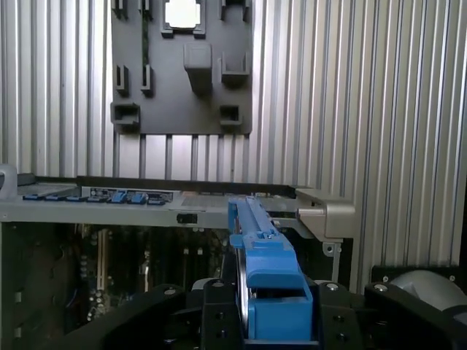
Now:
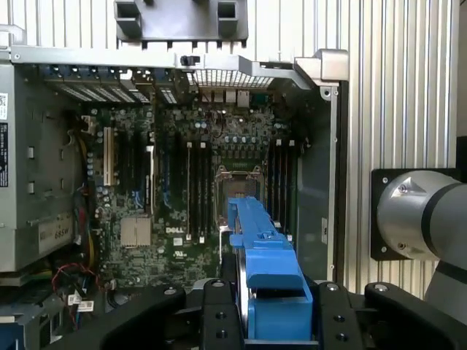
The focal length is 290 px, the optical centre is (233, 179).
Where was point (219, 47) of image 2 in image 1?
[220, 143]
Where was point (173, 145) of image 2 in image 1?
[169, 248]
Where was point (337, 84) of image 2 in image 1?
[341, 240]
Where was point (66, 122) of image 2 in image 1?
[58, 238]
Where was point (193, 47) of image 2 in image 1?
[193, 142]
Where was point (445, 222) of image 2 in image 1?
out of view
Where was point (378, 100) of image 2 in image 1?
[383, 197]
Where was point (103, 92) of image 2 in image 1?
hidden
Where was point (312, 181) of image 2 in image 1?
hidden
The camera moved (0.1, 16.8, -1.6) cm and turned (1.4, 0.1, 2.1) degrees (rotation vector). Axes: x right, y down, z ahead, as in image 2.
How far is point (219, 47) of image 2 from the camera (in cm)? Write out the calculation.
In image 1: (220, 143)
Lens distortion: small
Corrected for the turn = (220, 143) rotated by (-1.4, -0.1, -2.1) degrees = (218, 151)
Shift in y = 151 − 47 = 104 px
Pixels from centre = 151 − 179 = -28 px
Depth = (focal length × move down − pixels from centre × move ahead) ÷ shift = (290 × 16.8 − (-28) × (-1.6)) ÷ 104 = (4872 − 44.8) ÷ 104 = 4827.2 ÷ 104 = 46.4 cm
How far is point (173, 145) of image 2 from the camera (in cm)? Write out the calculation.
In image 1: (169, 248)
Lens distortion: small
Corrected for the turn = (169, 248) rotated by (-1.4, -0.1, -2.1) degrees = (171, 258)
Shift in y = 258 − 145 = 113 px
Pixels from centre = 258 − 179 = 79 px
Depth = (focal length × move down − pixels from centre × move ahead) ÷ shift = (290 × 16.8 − 79 × (-1.6)) ÷ 113 = (4872 − (-126.4)) ÷ 113 = 4998.4 ÷ 113 = 44.2 cm
